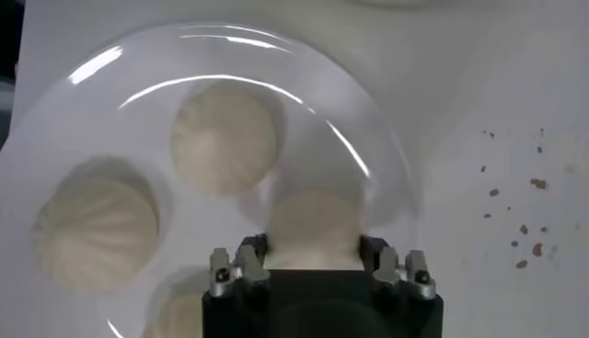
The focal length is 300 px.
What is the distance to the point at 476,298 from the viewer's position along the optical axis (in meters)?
0.253

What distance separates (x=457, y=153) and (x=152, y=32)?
0.267 meters

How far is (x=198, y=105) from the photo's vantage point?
22.3cm

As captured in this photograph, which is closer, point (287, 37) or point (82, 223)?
point (82, 223)

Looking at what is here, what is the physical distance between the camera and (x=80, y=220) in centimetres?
19.0

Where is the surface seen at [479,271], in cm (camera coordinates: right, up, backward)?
(15.5, -8.6, -25.5)

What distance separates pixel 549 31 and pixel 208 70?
0.999ft

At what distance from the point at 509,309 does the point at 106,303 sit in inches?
13.04

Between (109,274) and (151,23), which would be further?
(151,23)

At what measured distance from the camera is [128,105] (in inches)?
9.29

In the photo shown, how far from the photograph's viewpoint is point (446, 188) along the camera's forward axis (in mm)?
258

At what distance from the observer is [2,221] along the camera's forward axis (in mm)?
218

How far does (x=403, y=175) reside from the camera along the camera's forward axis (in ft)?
0.777

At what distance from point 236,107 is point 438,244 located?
20.0 cm

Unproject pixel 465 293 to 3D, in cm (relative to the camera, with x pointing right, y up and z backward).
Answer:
(14.1, -10.4, -25.3)

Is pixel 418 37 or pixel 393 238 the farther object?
pixel 418 37

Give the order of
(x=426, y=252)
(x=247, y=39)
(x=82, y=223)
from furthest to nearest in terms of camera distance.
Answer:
1. (x=426, y=252)
2. (x=247, y=39)
3. (x=82, y=223)

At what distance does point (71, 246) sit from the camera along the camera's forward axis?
0.185 metres

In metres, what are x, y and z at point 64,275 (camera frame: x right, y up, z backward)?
(-0.149, -0.067, -0.191)

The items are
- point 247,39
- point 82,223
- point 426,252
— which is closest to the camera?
point 82,223

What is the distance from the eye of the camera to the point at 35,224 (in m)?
0.197

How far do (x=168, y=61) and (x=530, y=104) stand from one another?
311mm
